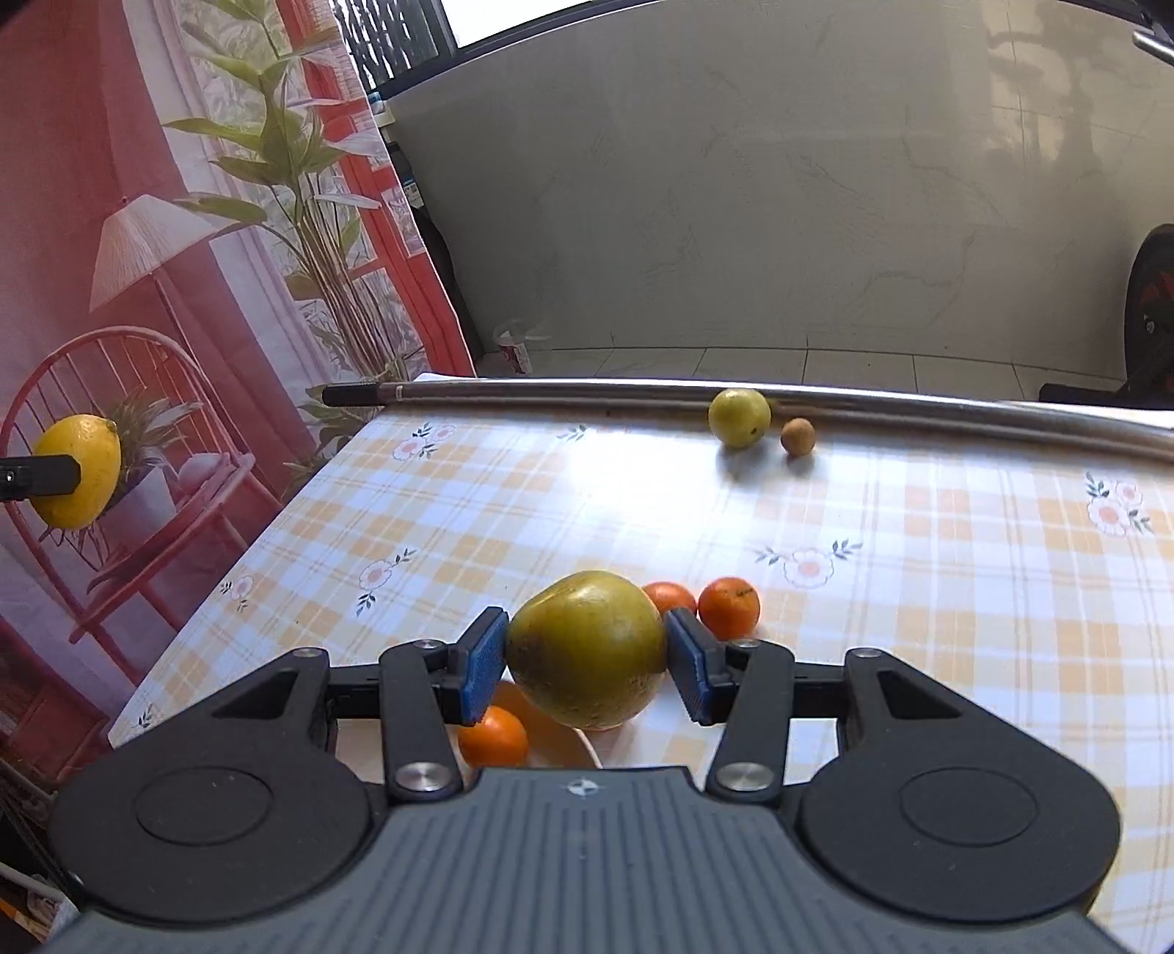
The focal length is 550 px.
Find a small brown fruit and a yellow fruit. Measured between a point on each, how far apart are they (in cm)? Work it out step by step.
Small brown fruit: pixel (797, 432), depth ≈ 37.7 cm
Yellow fruit: pixel (585, 647), depth ≈ 12.0 cm
Difference in the image plane ≈ 17.2 cm
Depth difference = 37.7 - 12.0 = 25.7 cm
Total distance = √(difference in the image plane² + depth difference²) = √(17.2² + 25.7²) = 30.9 cm
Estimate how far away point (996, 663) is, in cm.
21.9
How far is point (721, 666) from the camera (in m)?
0.097
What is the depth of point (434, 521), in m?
0.445
